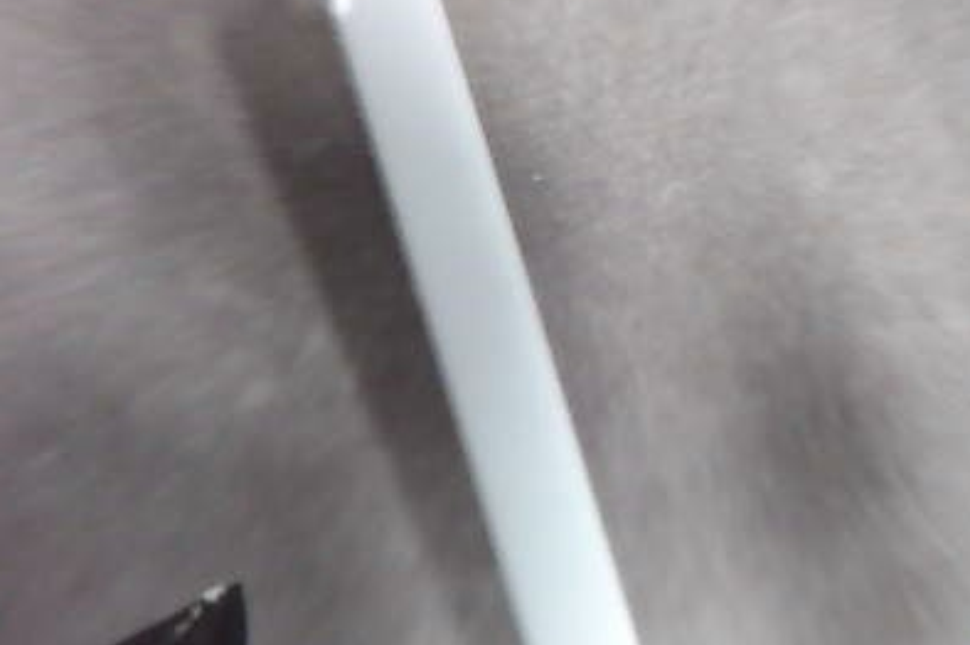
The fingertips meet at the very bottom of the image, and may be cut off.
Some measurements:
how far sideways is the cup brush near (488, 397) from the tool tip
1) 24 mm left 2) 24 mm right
1
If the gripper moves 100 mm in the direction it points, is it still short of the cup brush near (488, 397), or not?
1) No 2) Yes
1
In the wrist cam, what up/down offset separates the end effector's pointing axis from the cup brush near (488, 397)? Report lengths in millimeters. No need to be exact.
3 mm up
